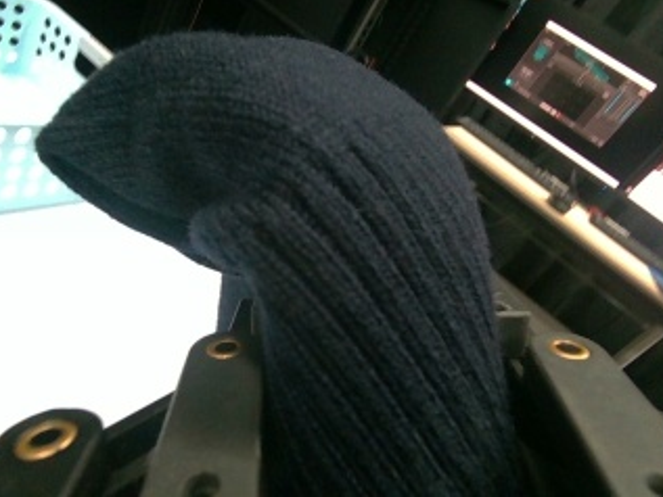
If a second camera were placed far out along the first camera's view direction, facing back at it, which object would it see as more distant, the monitor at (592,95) or the dark knit sock at (239,143)?
Options: the monitor | the dark knit sock
the dark knit sock
Would shifting the monitor a little to the right in the picture bring it closer to the dark knit sock at (239,143) there?
Options: yes | no
no
To nest the dark knit sock at (239,143) onto the monitor, which horizontal direction must the dark knit sock at (239,143) move as the camera sees it: right or left?
Options: right | left
right
